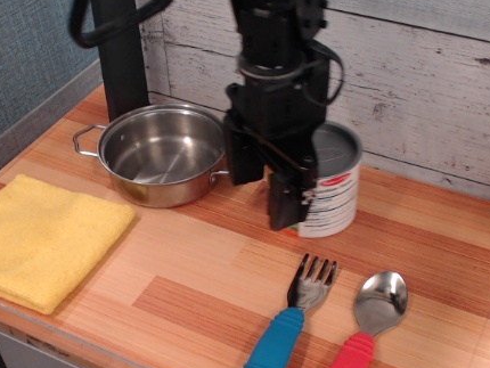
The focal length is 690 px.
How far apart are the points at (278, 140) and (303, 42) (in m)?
0.061
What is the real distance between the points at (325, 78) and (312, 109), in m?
0.021
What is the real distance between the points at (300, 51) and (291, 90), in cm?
2.3
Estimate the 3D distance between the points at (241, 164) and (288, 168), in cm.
7.1
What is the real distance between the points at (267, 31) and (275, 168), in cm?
9.1
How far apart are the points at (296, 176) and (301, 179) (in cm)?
0.5
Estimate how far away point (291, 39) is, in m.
0.388
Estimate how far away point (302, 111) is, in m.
0.426
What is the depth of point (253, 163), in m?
0.492
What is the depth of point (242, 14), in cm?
38.3
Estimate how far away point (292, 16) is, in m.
0.379
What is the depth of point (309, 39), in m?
0.393
